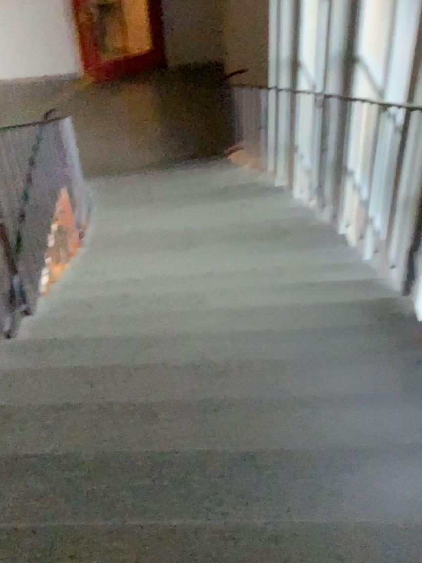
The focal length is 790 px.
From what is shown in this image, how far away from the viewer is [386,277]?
11.9ft

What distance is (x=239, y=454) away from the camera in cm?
195

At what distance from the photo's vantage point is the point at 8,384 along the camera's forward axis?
250 cm

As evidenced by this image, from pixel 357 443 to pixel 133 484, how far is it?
0.59 m

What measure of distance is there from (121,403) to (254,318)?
976 mm

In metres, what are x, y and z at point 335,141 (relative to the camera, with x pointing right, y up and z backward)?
(0.73, 0.81, -4.59)

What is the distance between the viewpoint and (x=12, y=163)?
3383mm

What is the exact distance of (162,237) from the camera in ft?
15.9

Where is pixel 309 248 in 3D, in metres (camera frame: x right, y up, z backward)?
(0.56, 0.19, -4.42)

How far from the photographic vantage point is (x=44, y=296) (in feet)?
12.1

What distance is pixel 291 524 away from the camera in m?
1.58

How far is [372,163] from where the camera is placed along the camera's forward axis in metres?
4.16

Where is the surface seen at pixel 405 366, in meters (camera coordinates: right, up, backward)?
(0.63, -0.28, -2.52)

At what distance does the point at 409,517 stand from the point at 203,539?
46 centimetres

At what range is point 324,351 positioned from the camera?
2.72m
